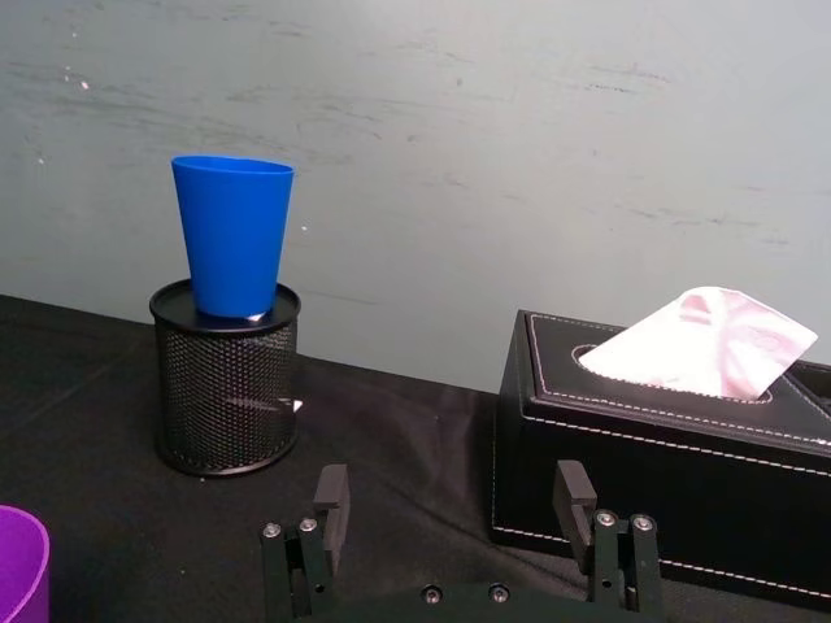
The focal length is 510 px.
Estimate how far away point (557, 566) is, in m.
0.266
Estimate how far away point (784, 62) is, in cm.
52.8
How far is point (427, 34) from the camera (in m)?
0.581
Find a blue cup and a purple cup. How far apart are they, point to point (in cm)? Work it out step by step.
Blue cup: pixel (231, 197), depth ≈ 25.1 cm
Purple cup: pixel (24, 537), depth ≈ 16.9 cm
Gap in the image plane ≈ 13.8 cm
Depth gap = 25.1 - 16.9 = 8.2 cm
Distance = sqrt(gap in the image plane^2 + depth gap^2) = sqrt(13.8^2 + 8.2^2) = 16.1 cm
